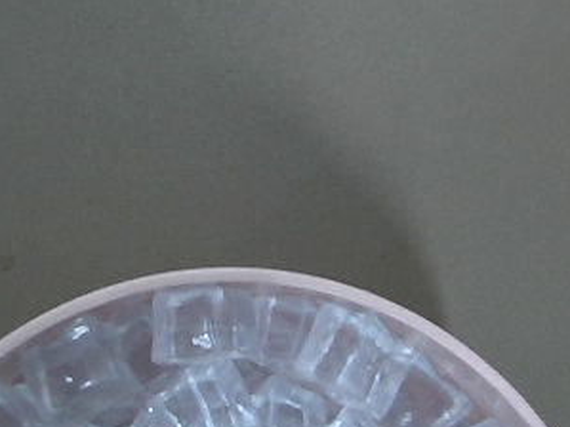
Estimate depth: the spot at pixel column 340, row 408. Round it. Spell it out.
twenty-six centimetres
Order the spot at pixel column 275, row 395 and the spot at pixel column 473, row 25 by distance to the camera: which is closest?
the spot at pixel column 275, row 395
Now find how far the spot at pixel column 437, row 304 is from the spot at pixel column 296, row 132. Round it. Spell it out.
eight centimetres
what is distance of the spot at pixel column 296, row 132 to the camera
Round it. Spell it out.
thirty-one centimetres
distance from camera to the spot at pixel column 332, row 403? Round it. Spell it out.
twenty-five centimetres
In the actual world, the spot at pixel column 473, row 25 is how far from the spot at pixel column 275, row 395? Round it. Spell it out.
fifteen centimetres
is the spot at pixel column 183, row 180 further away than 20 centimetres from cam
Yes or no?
yes
